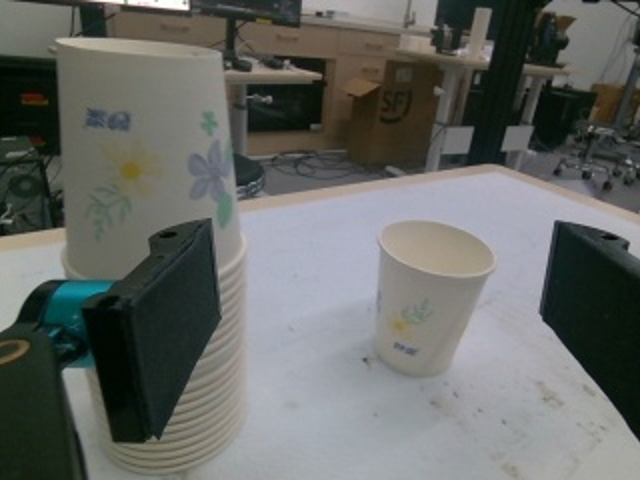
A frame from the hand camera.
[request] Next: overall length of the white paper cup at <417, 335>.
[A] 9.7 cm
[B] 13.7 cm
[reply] A
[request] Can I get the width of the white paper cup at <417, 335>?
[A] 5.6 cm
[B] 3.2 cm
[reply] A
